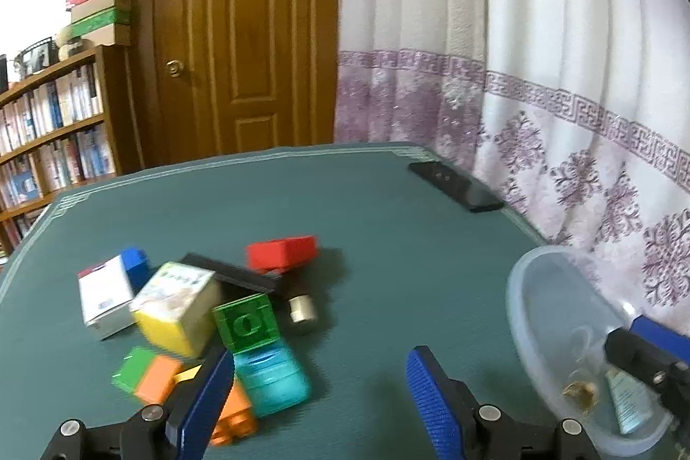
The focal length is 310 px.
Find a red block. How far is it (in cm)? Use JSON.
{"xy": [281, 253], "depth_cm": 22.7}
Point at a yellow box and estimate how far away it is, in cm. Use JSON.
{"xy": [176, 305], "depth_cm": 18.7}
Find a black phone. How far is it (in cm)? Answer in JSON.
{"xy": [453, 185], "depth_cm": 42.8}
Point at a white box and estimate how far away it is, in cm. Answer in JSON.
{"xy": [106, 295], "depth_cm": 21.4}
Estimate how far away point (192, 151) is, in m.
1.168
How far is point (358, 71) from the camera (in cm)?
73.7
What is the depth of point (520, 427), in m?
0.066
